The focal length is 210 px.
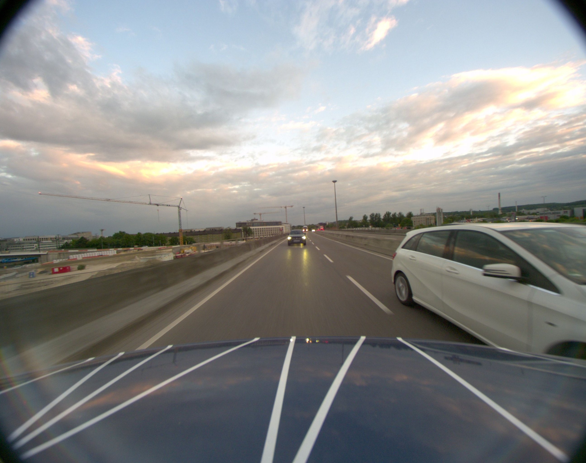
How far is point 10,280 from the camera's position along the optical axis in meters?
71.4

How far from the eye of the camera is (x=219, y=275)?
728 centimetres

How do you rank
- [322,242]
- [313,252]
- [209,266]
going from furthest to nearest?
1. [322,242]
2. [313,252]
3. [209,266]

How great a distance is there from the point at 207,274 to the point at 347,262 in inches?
256

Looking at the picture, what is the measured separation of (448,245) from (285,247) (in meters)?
16.2

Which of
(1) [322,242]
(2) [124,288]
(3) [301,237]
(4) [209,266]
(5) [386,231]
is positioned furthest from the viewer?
(5) [386,231]

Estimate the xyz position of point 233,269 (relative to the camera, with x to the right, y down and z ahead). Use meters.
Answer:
(-2.50, 1.45, 8.46)

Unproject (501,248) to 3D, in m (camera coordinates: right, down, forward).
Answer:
(3.49, 0.24, 3.48)

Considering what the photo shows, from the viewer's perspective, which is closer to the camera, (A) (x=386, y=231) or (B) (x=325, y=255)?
(B) (x=325, y=255)

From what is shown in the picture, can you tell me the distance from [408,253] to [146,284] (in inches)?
223

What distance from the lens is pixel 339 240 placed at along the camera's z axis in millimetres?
26297

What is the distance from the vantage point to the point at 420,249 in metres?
3.63

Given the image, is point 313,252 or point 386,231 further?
point 386,231

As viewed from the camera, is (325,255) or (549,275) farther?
(325,255)

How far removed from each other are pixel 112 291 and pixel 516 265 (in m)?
6.78

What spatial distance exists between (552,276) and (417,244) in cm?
158

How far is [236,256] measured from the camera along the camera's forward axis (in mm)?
11246

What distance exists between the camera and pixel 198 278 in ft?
22.3

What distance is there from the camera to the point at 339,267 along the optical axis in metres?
9.09

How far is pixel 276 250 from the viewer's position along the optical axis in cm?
1730

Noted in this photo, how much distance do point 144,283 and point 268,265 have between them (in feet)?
19.7

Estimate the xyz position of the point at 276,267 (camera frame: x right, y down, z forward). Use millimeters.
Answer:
(-791, 1553, 9396)

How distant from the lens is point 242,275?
7911 millimetres
